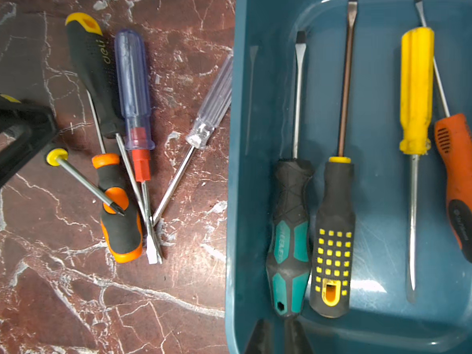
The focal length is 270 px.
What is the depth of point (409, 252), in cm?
17.8
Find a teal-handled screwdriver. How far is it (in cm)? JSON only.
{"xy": [288, 266], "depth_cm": 16.9}
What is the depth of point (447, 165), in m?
0.16
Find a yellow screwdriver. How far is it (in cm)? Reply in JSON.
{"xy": [418, 38], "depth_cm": 15.4}
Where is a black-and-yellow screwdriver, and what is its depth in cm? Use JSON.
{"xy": [88, 48], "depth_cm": 19.4}
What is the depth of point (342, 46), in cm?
17.9
